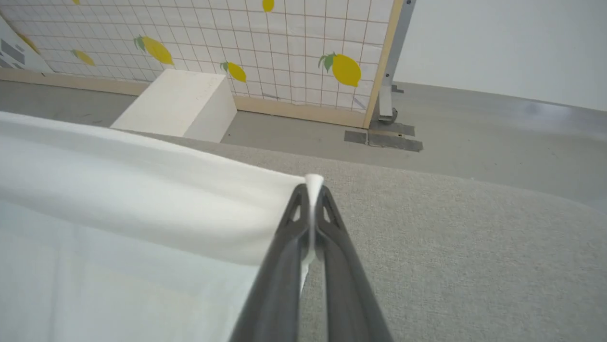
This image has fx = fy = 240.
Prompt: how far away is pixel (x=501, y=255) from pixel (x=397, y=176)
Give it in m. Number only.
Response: 0.11

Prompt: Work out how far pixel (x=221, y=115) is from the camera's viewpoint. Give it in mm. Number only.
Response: 779

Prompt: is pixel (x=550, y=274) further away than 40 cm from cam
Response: No

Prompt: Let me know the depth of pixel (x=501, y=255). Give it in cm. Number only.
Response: 20

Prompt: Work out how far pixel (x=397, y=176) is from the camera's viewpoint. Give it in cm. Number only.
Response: 26

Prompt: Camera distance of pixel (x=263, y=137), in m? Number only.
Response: 0.80

